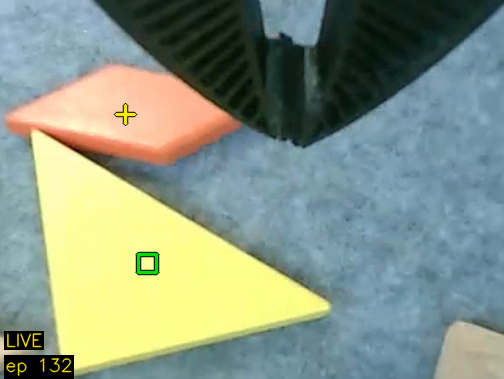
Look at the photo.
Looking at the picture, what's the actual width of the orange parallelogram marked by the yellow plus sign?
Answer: 2.7 cm
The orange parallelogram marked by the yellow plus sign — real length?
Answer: 5.5 cm
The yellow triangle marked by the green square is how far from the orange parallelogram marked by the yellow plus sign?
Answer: 4.5 cm
